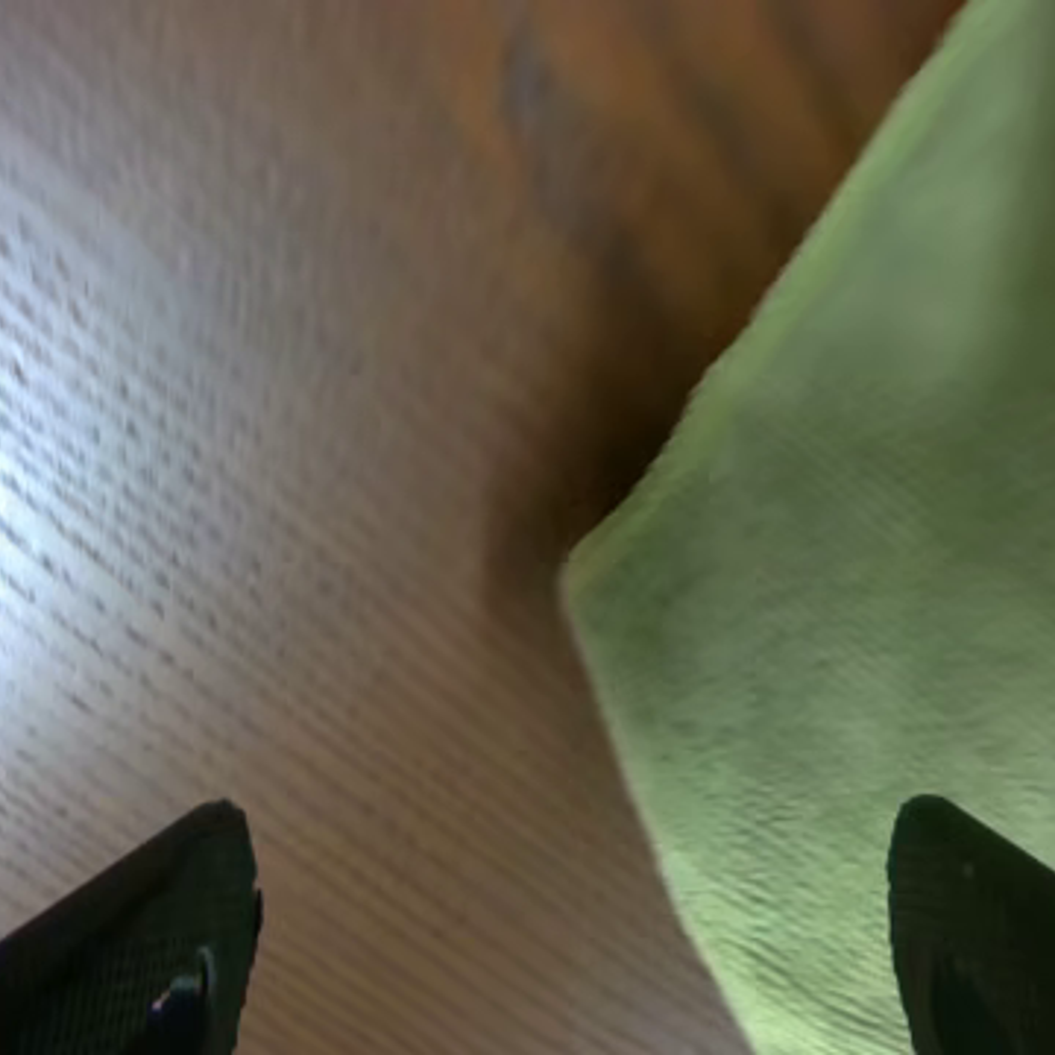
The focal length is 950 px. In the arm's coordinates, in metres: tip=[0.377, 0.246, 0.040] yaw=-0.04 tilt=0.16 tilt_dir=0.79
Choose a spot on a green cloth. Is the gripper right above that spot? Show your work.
Green cloth: pixel (1047, 558)
Spot straight below the gripper: (523, 655)
Gap right in the picture ~ 0.080 m
Gap up in the picture ~ 0.013 m
Picture right, in the arm's axes = (cos(yaw), sin(yaw)) = (cos(-0.04), sin(-0.04)) = (0.999, -0.040)
Picture up, in the arm's axes = (-sin(yaw), cos(yaw)) = (0.040, 0.999)
Move = gap right * picture right + gap up * picture up = 0.080 * (0.999, -0.040) + 0.013 * (0.040, 0.999) = (0.080, 0.010) m
Goal = tip + move = (0.377, 0.246) + (0.080, 0.010) = (0.457, 0.256) m
Distance to move = sqrt(0.080**2 + 0.010**2) = 0.081 m
Lined up (within 0.02 m)? 0.081 >= 0.02, so no
